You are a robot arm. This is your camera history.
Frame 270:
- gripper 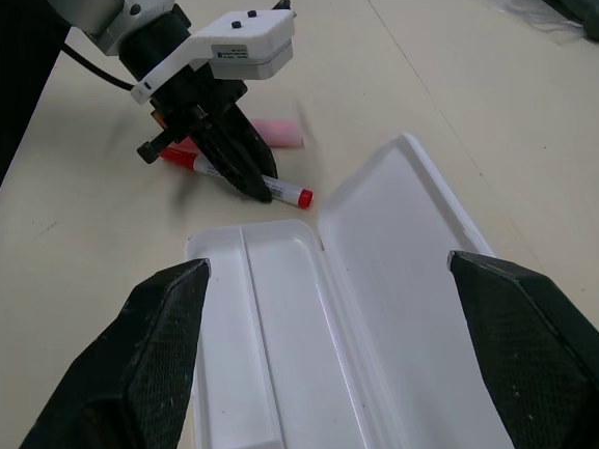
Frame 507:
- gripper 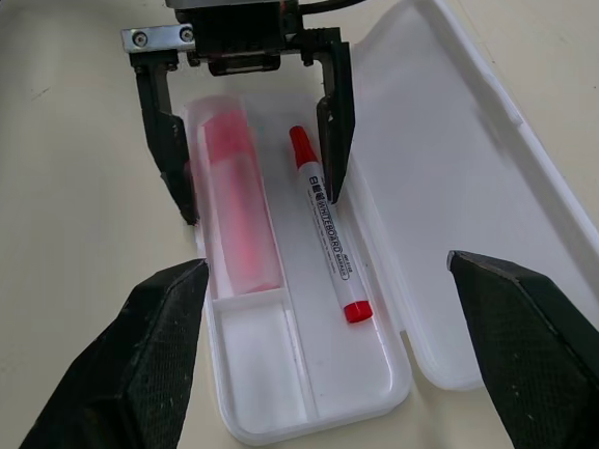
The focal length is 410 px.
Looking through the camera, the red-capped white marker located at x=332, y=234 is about 21.9 cm away.
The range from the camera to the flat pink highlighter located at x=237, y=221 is 21.6 cm.
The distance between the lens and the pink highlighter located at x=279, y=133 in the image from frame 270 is 34.6 cm.
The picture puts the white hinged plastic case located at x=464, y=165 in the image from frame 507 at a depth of 18.6 cm.
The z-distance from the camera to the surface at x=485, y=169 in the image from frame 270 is 36.2 cm.
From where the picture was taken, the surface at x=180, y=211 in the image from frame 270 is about 29.0 cm away.
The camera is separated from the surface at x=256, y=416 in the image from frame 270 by 20.6 cm.
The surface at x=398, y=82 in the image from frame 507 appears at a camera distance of 22.0 cm.
